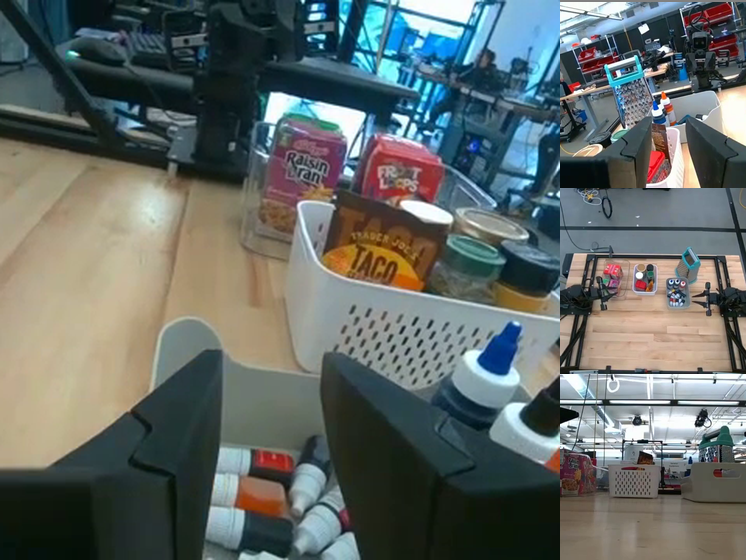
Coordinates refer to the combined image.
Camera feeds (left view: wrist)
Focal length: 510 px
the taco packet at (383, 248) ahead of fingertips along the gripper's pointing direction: 0.247 metres.
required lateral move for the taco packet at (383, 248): Right.
